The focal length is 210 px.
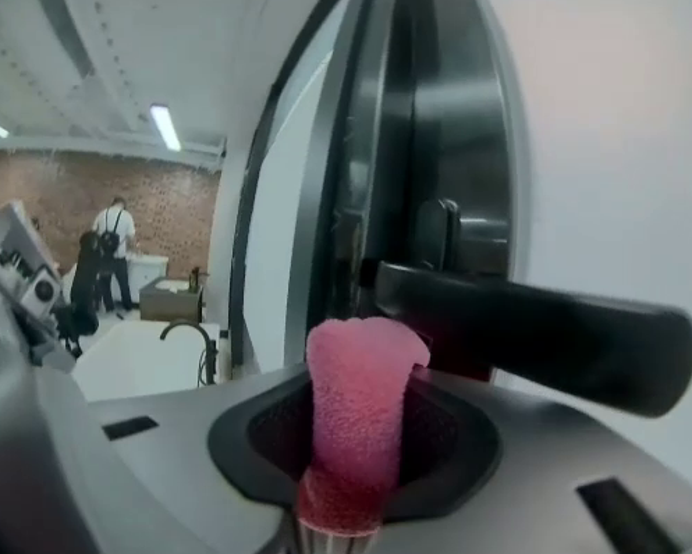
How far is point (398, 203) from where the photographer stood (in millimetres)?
142

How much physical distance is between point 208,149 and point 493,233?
3.844 meters

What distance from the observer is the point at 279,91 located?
139.3 centimetres

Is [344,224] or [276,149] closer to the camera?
[344,224]

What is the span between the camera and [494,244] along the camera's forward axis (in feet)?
0.315

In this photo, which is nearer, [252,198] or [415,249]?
[415,249]

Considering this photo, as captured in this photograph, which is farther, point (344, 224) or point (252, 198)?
point (252, 198)

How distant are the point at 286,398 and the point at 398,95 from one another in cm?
21.1

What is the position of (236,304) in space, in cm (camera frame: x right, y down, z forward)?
(-87.7, 22.7, 159.3)

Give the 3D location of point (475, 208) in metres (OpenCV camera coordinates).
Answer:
(0.075, -0.039, 0.105)

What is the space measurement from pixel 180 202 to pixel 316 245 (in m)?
3.912

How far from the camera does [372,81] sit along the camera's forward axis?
0.131 meters

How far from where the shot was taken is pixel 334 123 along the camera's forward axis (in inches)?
6.08

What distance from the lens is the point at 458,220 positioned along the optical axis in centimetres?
11.2

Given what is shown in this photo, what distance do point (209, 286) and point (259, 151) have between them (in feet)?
5.370

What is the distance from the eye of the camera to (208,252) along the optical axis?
3.154 meters

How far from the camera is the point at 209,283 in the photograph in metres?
2.251

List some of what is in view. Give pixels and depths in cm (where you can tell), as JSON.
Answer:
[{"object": "black handle", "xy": [536, 333]}, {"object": "cloth", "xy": [359, 394], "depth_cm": 8.4}]
